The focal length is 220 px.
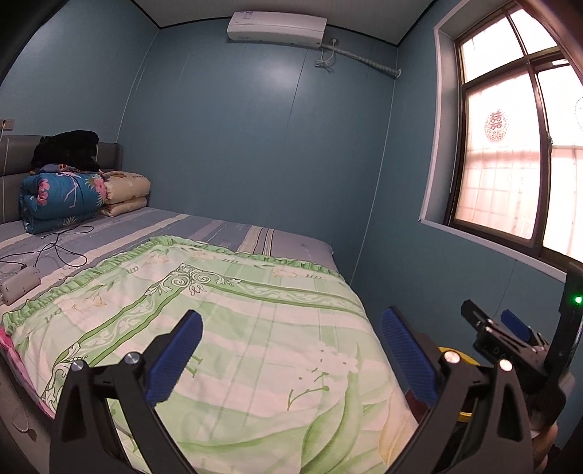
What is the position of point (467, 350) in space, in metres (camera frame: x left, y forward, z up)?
(-0.605, 0.532, -0.353)

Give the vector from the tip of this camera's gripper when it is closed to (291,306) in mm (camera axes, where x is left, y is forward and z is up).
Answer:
(1, 545, -147)

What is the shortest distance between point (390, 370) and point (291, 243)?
118.8cm

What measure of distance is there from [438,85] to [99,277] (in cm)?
188.4

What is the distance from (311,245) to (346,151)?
0.878m

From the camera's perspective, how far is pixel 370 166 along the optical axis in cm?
176.5

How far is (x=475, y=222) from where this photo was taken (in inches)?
31.84

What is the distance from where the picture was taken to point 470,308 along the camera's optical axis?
0.165 m

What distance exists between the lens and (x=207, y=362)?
0.393 metres

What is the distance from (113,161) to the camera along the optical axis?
1669 millimetres

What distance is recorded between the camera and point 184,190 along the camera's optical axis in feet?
6.081

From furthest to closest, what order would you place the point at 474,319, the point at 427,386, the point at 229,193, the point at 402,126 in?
the point at 229,193, the point at 402,126, the point at 474,319, the point at 427,386

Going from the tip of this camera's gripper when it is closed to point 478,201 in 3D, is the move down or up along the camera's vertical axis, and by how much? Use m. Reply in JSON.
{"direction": "up", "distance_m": 0.264}

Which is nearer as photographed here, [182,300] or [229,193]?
[182,300]

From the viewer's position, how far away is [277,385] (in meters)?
0.372

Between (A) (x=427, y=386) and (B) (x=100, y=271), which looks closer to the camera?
(A) (x=427, y=386)

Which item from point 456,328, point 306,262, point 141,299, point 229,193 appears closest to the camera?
point 141,299

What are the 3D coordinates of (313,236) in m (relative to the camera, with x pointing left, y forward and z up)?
(-0.193, 1.935, 0.101)

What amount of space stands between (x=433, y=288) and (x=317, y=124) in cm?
154.6

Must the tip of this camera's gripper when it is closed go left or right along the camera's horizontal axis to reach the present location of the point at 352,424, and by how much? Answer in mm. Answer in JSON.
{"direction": "right", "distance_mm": 106}

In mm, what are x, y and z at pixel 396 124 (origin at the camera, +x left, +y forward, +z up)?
(-869, 1502, 1023)

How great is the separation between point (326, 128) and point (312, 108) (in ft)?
0.717

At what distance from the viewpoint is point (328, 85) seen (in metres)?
1.589

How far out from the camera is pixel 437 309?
0.778 meters

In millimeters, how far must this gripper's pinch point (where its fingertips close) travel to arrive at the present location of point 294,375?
358

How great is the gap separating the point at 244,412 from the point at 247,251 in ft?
3.279

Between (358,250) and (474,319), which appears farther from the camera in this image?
(358,250)
